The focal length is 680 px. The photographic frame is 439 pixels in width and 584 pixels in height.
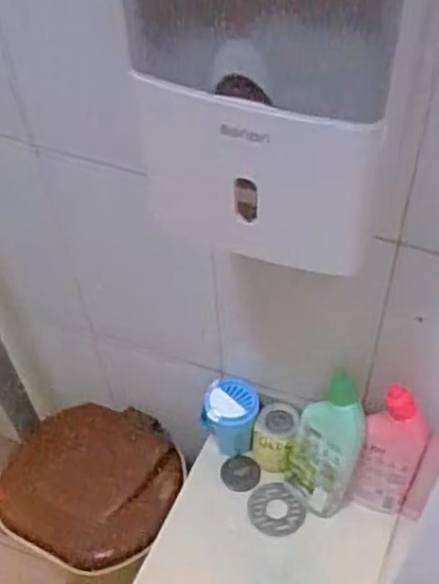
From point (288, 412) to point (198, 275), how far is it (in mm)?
235

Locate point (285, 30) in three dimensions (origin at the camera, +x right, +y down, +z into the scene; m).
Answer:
(0.040, -0.148, 0.440)

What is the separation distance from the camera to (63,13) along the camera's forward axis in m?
0.566

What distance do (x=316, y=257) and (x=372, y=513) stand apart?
0.370 metres

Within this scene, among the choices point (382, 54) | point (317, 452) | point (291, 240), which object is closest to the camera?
point (382, 54)

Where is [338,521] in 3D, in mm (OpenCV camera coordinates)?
(157, 303, 860)

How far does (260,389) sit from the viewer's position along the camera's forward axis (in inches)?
36.21

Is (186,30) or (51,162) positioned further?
(51,162)

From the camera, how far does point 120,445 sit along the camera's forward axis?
102.0 cm

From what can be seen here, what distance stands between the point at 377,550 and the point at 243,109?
580mm

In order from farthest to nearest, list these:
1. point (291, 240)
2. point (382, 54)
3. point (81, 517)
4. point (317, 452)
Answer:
point (81, 517), point (317, 452), point (291, 240), point (382, 54)

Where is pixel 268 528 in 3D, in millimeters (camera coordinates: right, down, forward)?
(64, 317, 873)

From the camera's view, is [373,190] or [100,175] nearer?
[373,190]

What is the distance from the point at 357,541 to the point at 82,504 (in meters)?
0.393

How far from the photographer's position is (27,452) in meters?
1.008

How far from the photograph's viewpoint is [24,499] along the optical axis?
37.61 inches

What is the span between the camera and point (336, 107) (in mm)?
464

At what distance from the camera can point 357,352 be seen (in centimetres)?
81.8

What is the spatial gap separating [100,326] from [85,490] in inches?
9.34

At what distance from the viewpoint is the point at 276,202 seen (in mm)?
636

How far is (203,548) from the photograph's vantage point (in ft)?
2.867

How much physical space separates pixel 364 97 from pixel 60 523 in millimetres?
722

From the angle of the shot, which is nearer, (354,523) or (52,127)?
(52,127)
